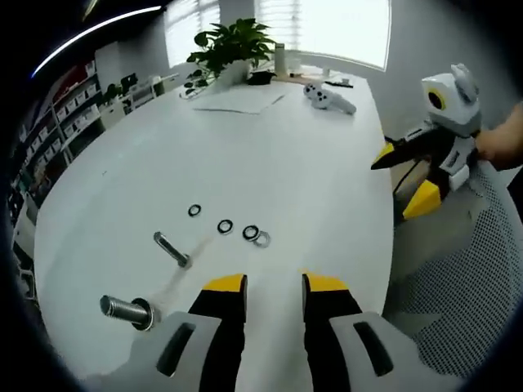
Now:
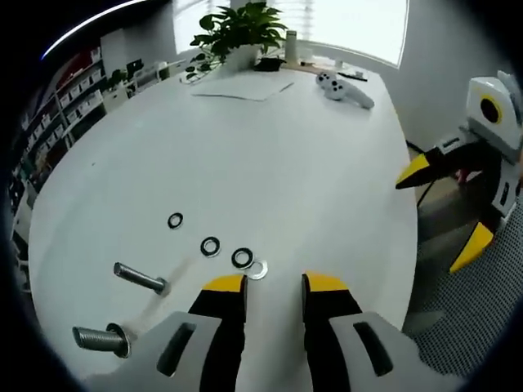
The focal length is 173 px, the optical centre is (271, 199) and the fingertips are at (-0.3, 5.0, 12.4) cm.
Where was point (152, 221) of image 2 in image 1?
[172, 213]
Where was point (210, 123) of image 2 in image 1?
[213, 135]
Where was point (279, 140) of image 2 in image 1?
[274, 146]
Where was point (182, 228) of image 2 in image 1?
[200, 216]
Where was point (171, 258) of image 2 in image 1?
[192, 238]
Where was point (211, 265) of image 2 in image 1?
[225, 241]
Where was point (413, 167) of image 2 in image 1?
[382, 153]
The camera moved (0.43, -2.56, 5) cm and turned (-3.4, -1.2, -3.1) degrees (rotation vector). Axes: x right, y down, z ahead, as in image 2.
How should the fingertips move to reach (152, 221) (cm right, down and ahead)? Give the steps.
Same point in image 1: (172, 213)
Lens distortion: too large to triangulate
Depth by eye ≈ 15.9 cm
Right of the camera ≈ -13.3 cm
Down from the camera ≈ 2.5 cm
Offset = (right, down, depth) - fingertips = (-13.3, 2.5, 15.9) - (-0.3, 5.0, 12.4) = (-13.0, -2.5, 3.5) cm
Is that point where the fingertips would close? no
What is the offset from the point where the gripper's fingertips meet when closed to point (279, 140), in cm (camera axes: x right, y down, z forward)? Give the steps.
Same point in image 1: (274, 146)
Lens distortion: small
Corrected for the turn = (274, 146) rotated by (3.4, 1.2, 3.1) degrees = (281, 135)
Shift in y = 135 - 140 = -5 px, too small to triangulate
Depth by eye ≈ 24.3 cm
Right of the camera ≈ 1.2 cm
Down from the camera ≈ -8.7 cm
Offset = (right, down, depth) - fingertips = (1.2, -8.7, 24.3) - (-0.3, 5.0, 12.4) = (1.5, -13.7, 11.9) cm
Is that point where the fingertips would close? no
